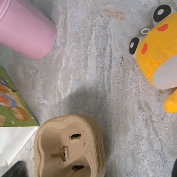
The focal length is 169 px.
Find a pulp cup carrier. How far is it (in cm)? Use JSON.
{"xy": [70, 160], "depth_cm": 28.3}
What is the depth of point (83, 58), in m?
0.369
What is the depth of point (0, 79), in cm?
40.5
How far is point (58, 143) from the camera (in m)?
0.290
